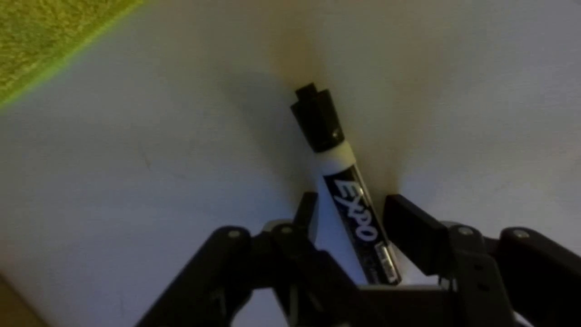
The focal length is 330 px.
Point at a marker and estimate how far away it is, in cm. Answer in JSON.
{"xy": [313, 109], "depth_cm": 14.4}
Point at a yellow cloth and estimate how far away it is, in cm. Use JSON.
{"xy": [47, 26], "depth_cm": 14.5}
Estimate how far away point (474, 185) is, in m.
0.163
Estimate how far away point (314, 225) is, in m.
0.152
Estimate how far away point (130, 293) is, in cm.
18.4
